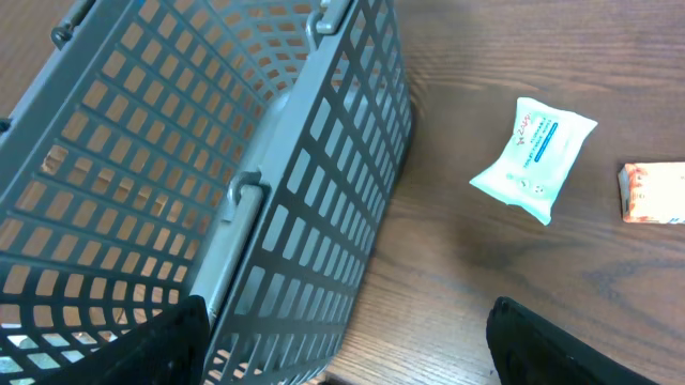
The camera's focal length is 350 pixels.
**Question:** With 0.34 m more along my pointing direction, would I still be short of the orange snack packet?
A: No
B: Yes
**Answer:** A

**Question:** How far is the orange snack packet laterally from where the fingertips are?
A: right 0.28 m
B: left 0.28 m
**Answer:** A

